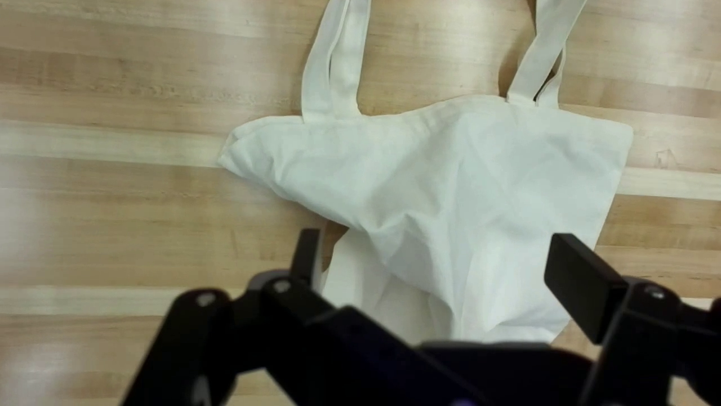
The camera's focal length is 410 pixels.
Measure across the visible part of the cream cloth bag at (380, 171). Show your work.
Actual size ≈ 34.7 cm
Edge pixels: (231, 171), (621, 171)
Size in the image = 621 - 231 = 390 px
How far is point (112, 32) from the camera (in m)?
0.315
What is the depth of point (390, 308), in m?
0.377
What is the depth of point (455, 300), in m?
0.265
